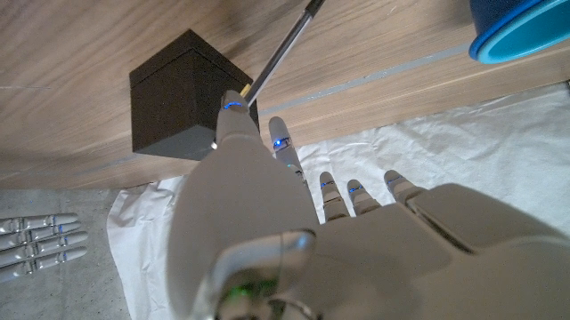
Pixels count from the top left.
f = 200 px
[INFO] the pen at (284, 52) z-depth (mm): 148
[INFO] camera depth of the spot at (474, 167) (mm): 420
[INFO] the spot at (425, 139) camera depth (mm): 467
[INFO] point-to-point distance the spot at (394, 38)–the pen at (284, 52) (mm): 137
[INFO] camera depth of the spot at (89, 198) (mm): 699
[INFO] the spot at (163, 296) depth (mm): 713
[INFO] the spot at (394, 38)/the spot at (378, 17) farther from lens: spot at (394, 38)
